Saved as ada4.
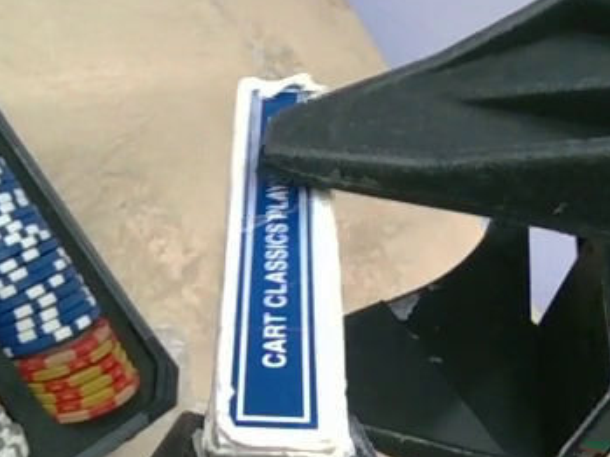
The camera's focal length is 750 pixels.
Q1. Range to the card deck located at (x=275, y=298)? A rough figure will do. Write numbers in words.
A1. one hundred thirteen millimetres

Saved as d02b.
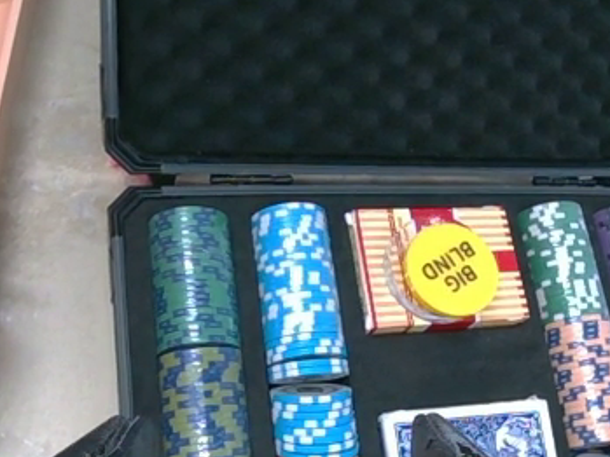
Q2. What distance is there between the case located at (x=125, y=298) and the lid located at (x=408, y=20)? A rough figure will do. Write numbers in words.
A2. two hundred nine millimetres

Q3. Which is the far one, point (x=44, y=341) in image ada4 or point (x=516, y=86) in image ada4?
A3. point (x=44, y=341) in image ada4

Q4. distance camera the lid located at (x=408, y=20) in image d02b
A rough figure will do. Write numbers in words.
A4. four hundred thirteen millimetres

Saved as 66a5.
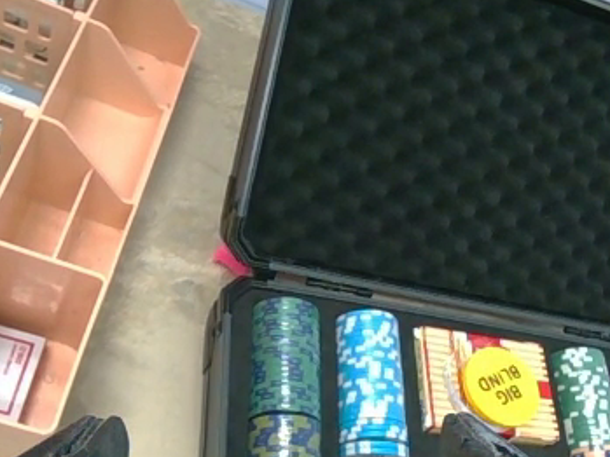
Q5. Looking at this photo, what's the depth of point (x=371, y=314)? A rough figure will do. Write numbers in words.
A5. four hundred thirty-four millimetres

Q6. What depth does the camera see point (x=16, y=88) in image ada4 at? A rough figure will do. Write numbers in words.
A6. three hundred eighty-five millimetres

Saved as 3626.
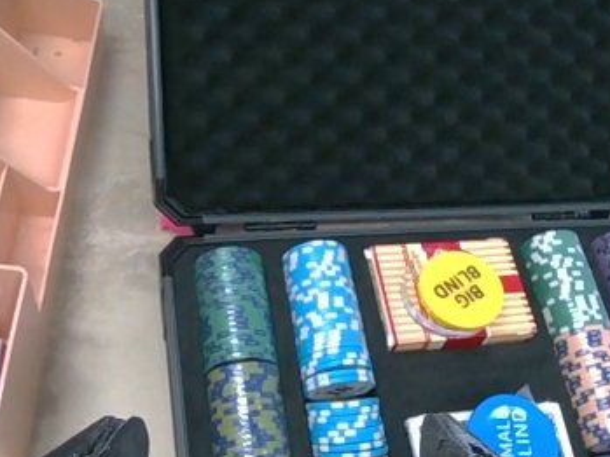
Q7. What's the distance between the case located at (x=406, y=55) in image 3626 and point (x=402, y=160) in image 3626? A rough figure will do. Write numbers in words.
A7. sixty-five millimetres

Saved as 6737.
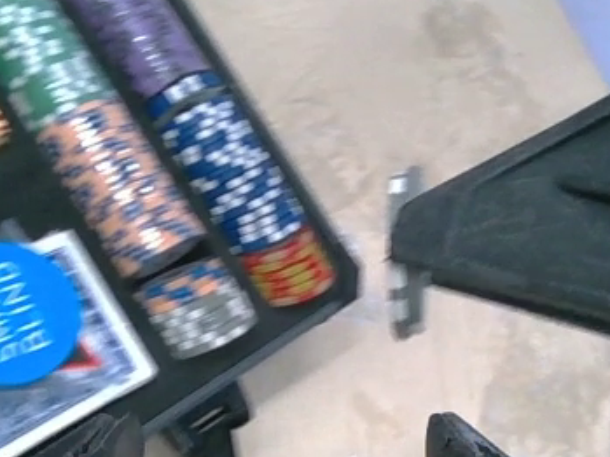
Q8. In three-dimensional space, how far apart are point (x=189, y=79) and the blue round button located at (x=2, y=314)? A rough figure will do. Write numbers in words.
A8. one hundred thirty-eight millimetres

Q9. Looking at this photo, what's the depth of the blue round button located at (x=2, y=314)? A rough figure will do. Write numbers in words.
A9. two hundred forty-eight millimetres

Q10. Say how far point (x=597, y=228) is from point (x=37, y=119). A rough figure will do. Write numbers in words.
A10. two hundred thirty millimetres

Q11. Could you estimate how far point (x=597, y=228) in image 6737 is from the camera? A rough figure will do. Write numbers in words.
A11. one hundred forty-nine millimetres

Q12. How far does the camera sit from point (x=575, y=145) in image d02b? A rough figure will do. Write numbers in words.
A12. four hundred fifty-eight millimetres

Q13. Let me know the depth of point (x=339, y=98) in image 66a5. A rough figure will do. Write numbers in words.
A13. four hundred fifty-nine millimetres

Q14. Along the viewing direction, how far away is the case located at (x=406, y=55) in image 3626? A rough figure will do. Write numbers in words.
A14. four hundred seventy-seven millimetres

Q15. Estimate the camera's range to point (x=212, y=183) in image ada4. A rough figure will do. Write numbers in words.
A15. four hundred thirty-nine millimetres

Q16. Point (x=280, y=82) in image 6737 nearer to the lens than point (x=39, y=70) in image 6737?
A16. no

